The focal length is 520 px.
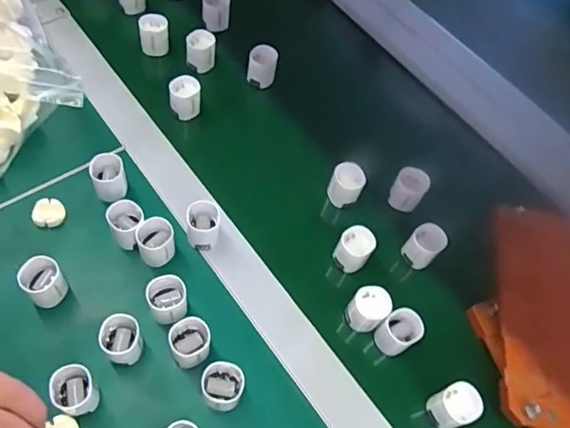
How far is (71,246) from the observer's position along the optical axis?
458 mm

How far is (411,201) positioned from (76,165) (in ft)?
1.067

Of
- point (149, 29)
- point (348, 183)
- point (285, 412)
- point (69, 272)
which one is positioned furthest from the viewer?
point (149, 29)

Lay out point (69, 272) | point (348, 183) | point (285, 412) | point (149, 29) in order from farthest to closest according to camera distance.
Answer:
point (149, 29)
point (348, 183)
point (69, 272)
point (285, 412)

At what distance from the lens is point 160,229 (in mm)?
447

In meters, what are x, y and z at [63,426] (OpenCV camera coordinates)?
(-0.159, 0.153, 0.371)

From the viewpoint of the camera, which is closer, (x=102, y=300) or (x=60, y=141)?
(x=102, y=300)

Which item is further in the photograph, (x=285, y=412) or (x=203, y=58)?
(x=203, y=58)

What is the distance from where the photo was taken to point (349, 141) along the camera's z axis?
68.3 cm

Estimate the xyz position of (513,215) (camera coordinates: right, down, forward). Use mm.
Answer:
(203, 1, 477)

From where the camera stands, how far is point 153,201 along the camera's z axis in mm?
487

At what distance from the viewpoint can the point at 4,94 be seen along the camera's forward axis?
511mm

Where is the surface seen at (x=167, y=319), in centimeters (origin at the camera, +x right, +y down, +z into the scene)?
(-9.3, 8.3, 41.0)

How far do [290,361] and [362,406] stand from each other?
0.068 meters

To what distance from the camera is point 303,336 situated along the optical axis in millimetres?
452

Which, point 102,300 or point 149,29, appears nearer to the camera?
point 102,300

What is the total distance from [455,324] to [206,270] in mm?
230

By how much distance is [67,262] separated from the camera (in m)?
0.452

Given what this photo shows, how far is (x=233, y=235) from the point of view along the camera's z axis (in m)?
0.474

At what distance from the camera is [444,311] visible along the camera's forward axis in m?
0.496

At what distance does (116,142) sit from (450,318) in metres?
0.361

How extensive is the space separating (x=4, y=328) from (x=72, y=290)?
5.9 cm

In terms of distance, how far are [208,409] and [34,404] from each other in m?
0.125
